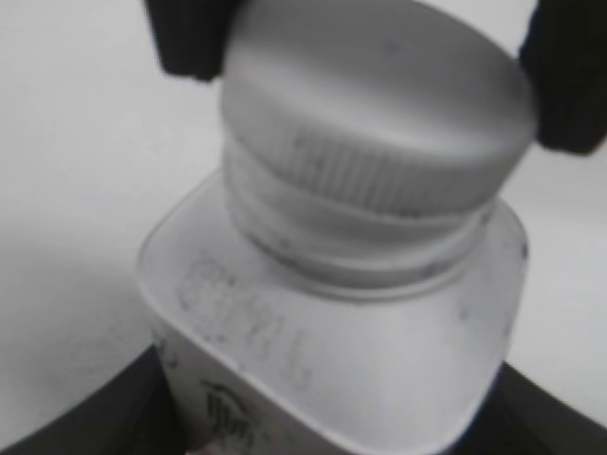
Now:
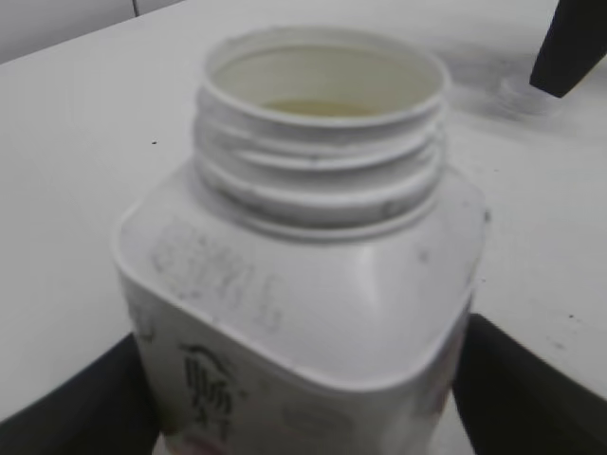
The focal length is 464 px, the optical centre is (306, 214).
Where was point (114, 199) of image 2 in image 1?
out of view
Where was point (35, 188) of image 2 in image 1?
out of view
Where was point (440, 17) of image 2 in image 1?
out of view
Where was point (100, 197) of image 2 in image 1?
out of view
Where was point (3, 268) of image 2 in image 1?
out of view
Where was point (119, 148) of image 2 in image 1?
out of view
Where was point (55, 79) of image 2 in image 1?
out of view
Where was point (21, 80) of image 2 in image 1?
out of view
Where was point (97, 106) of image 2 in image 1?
out of view
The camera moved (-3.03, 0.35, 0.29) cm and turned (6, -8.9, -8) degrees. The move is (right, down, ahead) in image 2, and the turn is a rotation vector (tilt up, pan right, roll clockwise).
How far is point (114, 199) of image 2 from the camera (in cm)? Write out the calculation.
In image 1: out of view, so can't triangulate
Estimated depth ≈ 19.5 cm
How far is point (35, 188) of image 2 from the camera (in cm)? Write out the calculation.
In image 1: out of view, so can't triangulate
Estimated depth ≈ 19.1 cm
